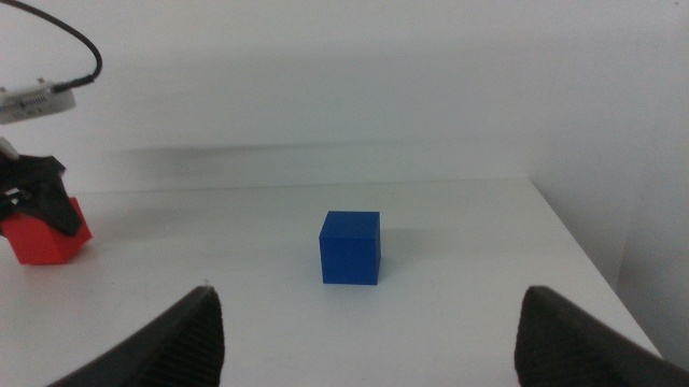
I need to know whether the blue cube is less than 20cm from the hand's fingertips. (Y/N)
N

